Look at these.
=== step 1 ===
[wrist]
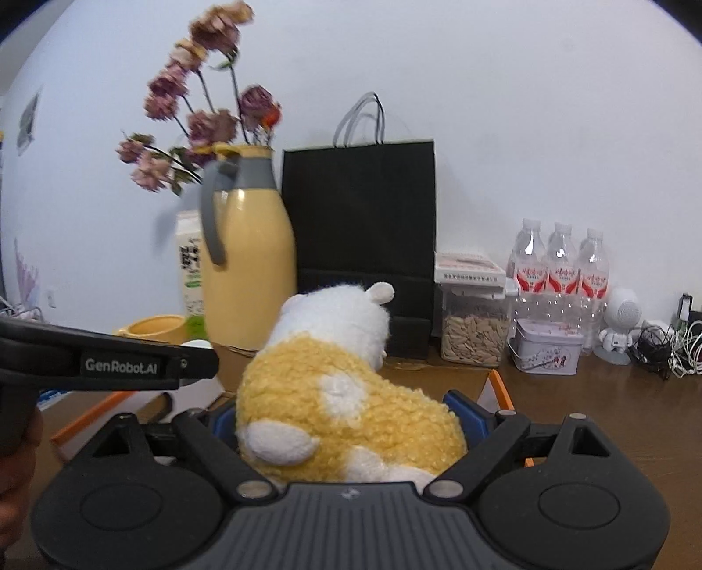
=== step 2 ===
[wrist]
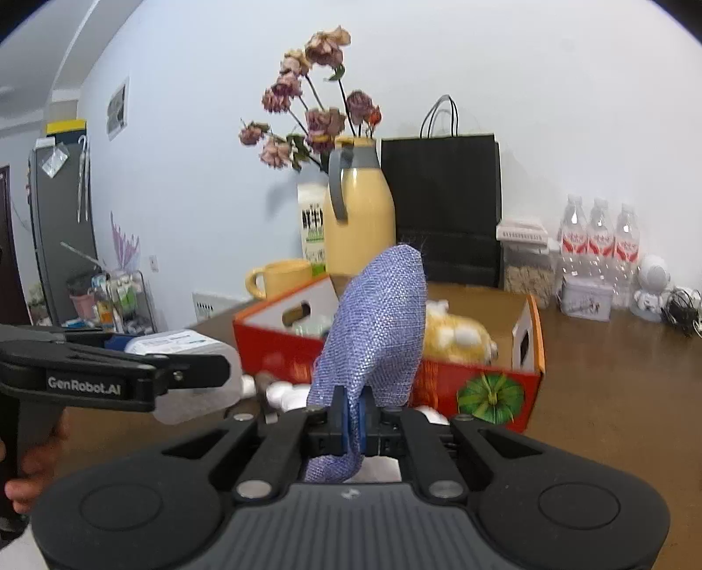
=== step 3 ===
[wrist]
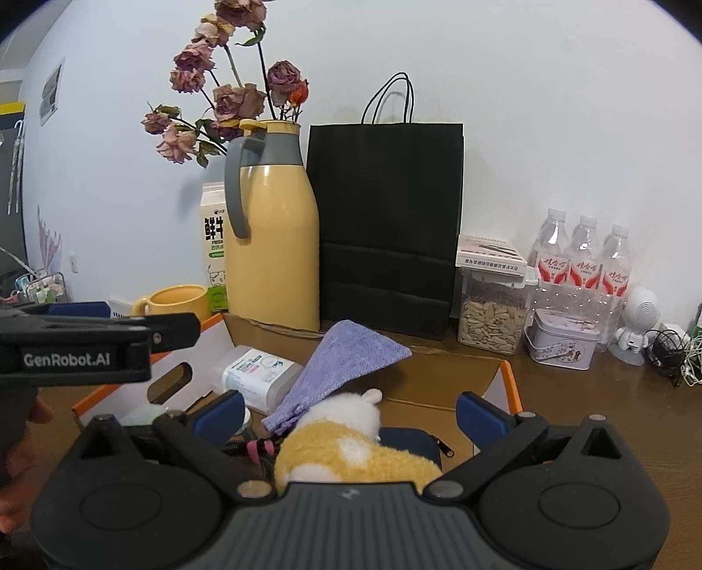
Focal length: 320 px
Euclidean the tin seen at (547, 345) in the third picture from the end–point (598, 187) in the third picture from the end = 32 centimetres
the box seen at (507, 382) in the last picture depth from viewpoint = 26 centimetres
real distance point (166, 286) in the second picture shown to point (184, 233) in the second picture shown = 37 centimetres
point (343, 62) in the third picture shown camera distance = 49 centimetres
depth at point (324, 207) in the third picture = 51 centimetres
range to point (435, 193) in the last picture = 42 centimetres
